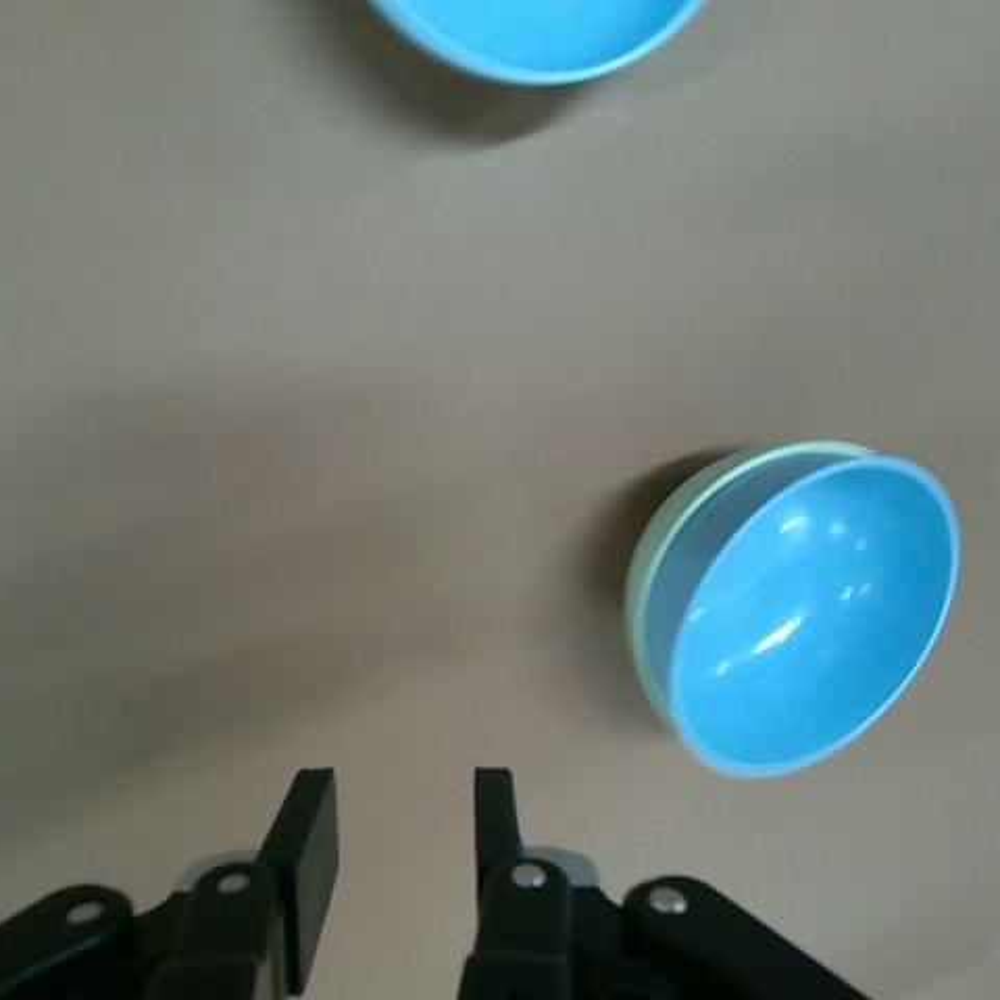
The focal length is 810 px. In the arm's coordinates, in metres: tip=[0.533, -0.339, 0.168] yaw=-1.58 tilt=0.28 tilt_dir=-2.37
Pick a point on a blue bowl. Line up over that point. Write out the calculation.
Blue bowl: pixel (540, 42)
Going straight down, the gripper lands at: (343, 544)
Gap right in the image ≈ 0.072 m
Gap up in the image ≈ 0.178 m
Image right, in the arm's axes = (cos(yaw), sin(yaw)) = (cos(-1.58), sin(-1.58)) = (-0.009, -1.000)
Image up, in the arm's axes = (-sin(yaw), cos(yaw)) = (1.000, -0.009)
Move = gap right * image right + gap up * image up = 0.072 * (-0.009, -1.000) + 0.178 * (1.000, -0.009) = (0.177, -0.074) m
Goal = tip + move = (0.533, -0.339) + (0.177, -0.074) = (0.710, -0.413) m
Distance to move = sqrt(0.177^2 + (-0.074)^2) = 0.192 m
Lined up before the move (within 0.02 m)? 0.192 >= 0.02, so no
